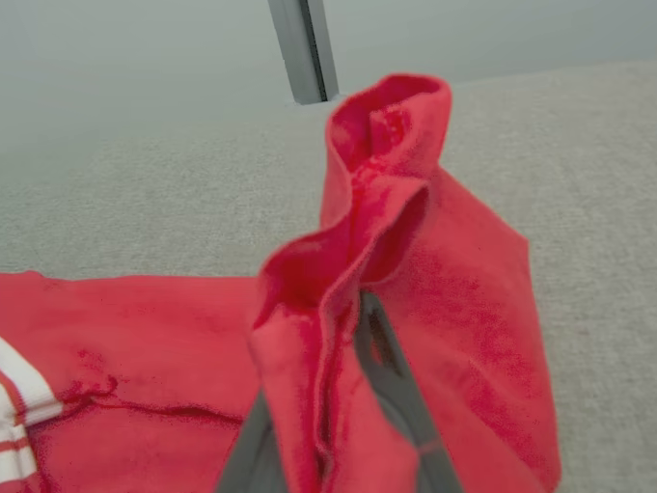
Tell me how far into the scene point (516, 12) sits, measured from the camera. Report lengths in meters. Roughly 0.554 meters.
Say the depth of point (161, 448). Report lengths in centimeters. Maybe 14.1 centimeters.
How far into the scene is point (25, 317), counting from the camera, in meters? Point (25, 317) sits about 0.179 meters away.
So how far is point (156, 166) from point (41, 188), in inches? It's about 3.4 inches.
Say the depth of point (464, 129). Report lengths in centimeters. Somewhere near 28.2 centimeters.
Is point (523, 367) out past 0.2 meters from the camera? no
